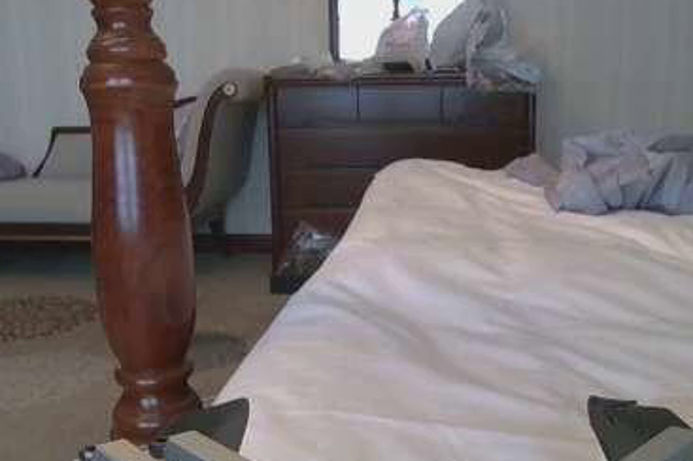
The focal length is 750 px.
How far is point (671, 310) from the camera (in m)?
0.645
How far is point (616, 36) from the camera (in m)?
3.571
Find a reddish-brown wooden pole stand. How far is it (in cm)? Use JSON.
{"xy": [140, 218], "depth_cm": 70.4}
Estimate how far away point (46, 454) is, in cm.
171.3
